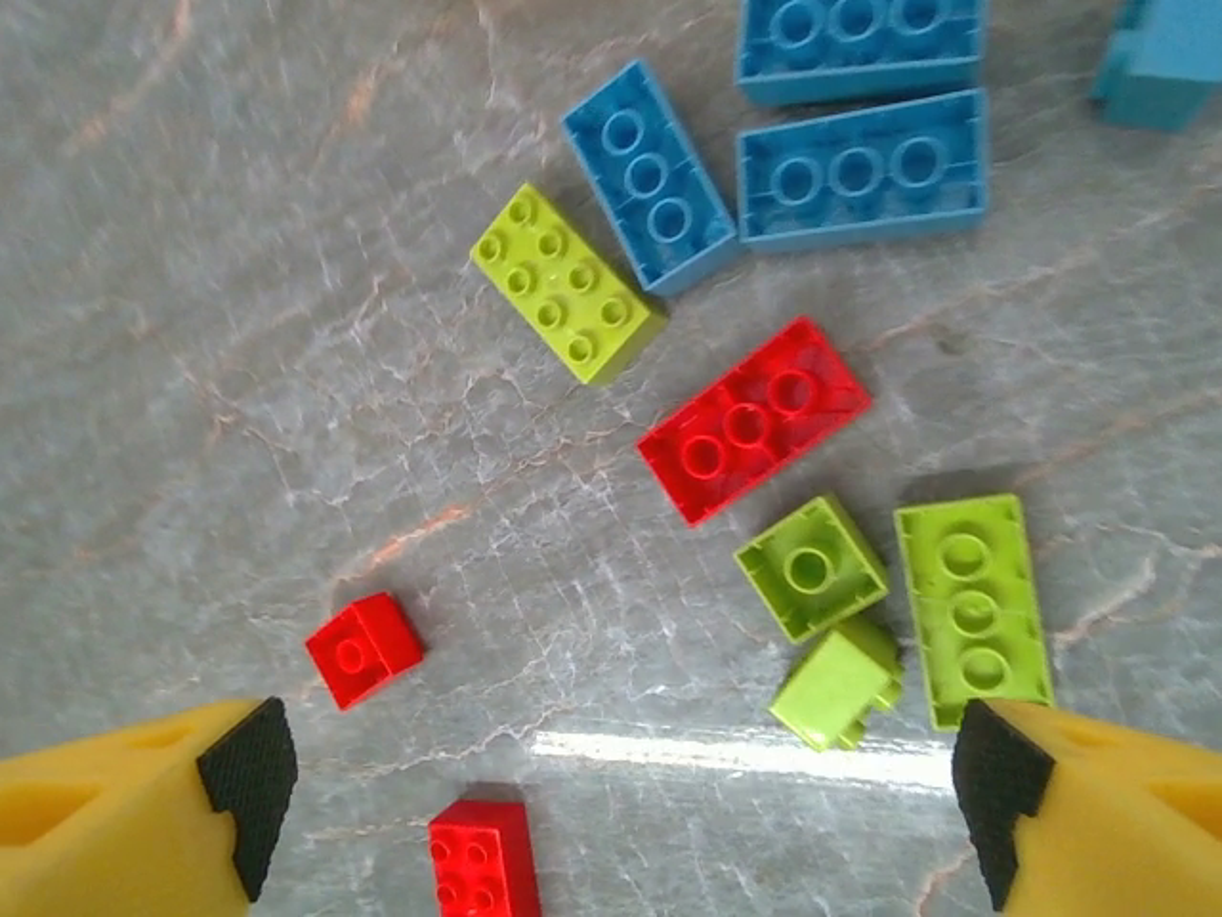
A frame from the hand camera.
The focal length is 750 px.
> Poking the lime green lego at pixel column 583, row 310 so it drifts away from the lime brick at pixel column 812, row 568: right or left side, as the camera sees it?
right
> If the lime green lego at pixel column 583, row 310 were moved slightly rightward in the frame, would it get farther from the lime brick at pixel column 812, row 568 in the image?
no
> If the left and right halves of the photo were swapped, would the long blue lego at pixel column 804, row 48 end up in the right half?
no
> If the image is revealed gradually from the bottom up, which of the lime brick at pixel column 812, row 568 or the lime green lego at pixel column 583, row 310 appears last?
the lime green lego
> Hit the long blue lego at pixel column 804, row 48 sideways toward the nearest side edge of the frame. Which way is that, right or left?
right
